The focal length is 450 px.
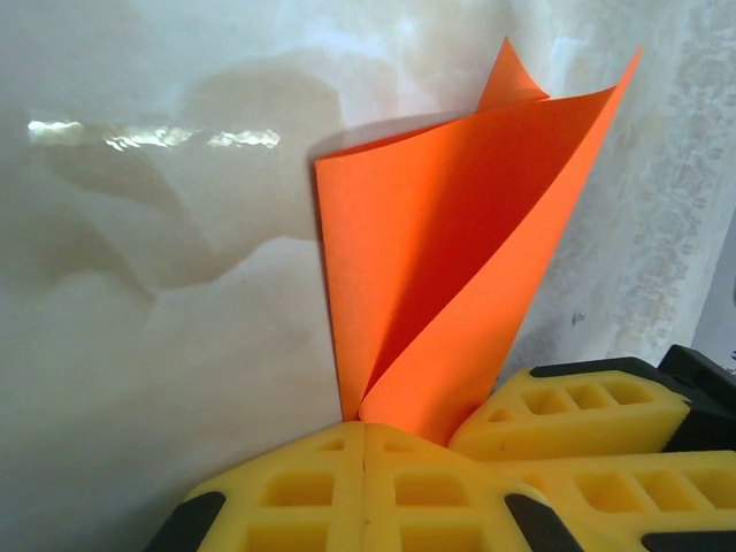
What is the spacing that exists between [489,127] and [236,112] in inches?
1.96

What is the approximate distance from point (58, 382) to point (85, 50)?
3.6 cm

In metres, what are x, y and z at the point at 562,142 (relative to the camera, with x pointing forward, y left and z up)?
(0.085, -0.038, 0.026)

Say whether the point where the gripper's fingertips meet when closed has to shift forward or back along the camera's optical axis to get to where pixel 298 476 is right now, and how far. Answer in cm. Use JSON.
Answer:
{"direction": "back", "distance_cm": 2.3}

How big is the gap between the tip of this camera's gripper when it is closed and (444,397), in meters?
0.02

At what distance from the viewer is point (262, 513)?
0.06m

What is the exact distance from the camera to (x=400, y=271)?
84mm

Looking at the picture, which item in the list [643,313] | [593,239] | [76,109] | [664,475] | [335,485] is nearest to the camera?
[76,109]

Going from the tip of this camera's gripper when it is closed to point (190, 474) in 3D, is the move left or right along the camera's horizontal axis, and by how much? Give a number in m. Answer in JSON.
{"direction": "left", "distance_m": 0.026}

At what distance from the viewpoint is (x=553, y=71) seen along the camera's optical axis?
11.2 centimetres

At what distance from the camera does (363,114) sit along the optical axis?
0.07 meters

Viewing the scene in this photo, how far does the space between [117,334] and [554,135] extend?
8.0 cm

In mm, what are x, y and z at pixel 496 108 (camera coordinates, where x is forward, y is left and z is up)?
(85, -26, 32)

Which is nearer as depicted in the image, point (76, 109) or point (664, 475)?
point (76, 109)

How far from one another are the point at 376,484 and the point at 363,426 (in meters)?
0.02

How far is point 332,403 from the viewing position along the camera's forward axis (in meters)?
0.09

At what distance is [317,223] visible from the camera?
7.2cm

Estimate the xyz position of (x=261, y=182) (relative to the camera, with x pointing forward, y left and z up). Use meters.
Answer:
(0.062, 0.014, 0.013)

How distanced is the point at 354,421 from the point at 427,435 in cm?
2.4

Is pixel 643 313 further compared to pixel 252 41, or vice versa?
pixel 643 313

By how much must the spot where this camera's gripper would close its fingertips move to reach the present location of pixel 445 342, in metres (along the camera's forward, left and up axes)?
(0.002, -0.017, 0.021)

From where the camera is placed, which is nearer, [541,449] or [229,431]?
[229,431]

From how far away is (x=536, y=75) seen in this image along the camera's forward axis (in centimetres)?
10.6

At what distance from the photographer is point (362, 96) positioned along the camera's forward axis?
71mm

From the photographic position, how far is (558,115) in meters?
0.08

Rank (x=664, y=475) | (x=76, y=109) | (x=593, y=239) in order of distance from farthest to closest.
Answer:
(x=593, y=239) > (x=664, y=475) > (x=76, y=109)

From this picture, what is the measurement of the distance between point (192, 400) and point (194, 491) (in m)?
0.01
